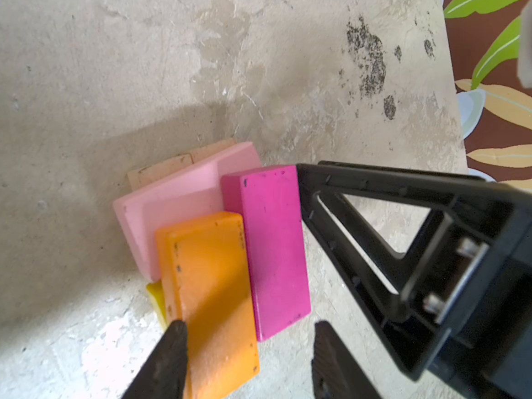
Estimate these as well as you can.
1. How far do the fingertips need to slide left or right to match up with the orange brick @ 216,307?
11 millimetres to the left
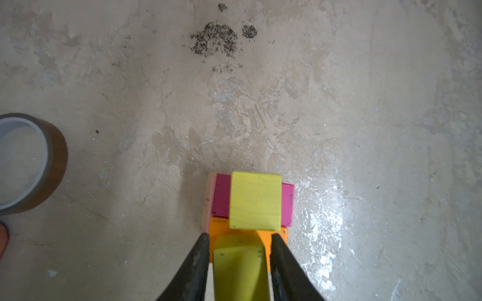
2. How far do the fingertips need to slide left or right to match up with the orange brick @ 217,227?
15 millimetres to the left
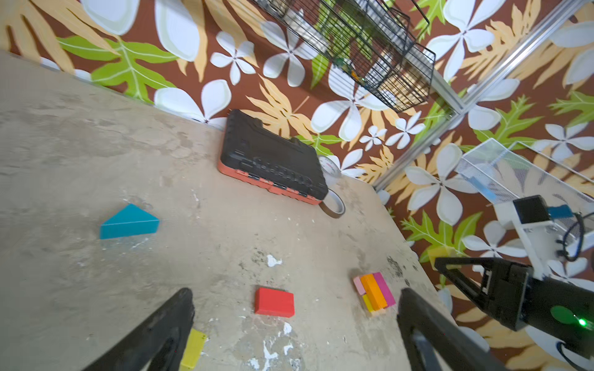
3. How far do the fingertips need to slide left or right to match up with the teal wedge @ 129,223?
202 millimetres to the left
